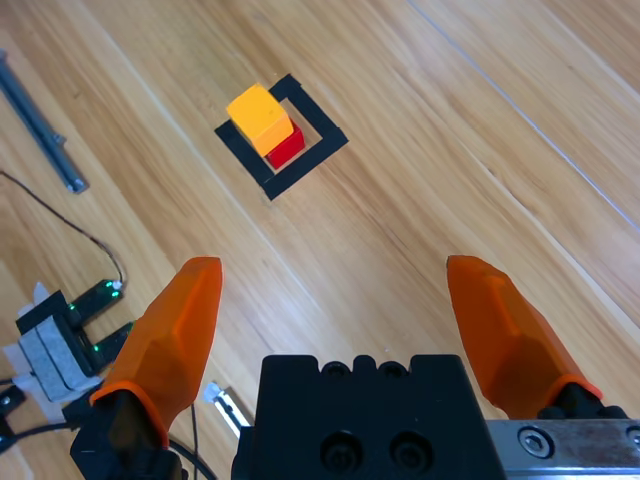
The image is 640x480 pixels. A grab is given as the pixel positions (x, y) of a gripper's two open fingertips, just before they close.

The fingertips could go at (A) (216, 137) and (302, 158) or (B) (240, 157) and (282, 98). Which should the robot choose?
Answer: B

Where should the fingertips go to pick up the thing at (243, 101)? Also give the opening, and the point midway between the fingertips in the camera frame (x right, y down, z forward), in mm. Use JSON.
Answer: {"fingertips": [[237, 148], [289, 107]], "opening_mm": 62, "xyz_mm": [-53, -112, 366]}

